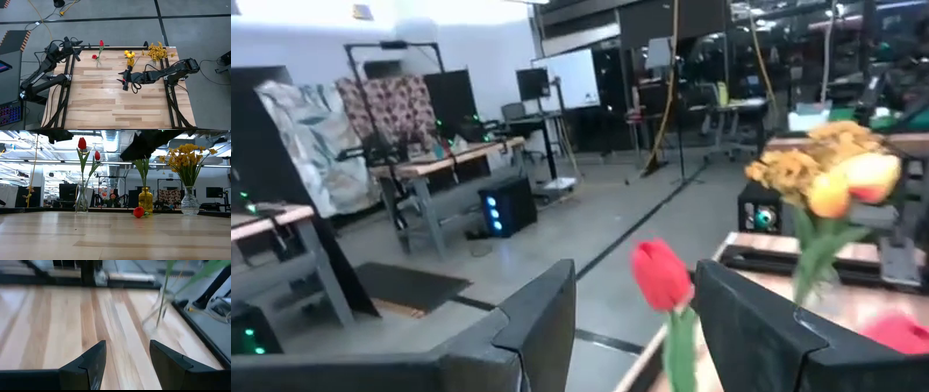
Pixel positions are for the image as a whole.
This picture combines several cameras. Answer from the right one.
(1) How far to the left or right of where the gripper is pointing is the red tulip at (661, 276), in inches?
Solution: Right 1.1 inches
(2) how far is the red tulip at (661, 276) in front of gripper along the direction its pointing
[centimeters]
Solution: 11.1 centimeters
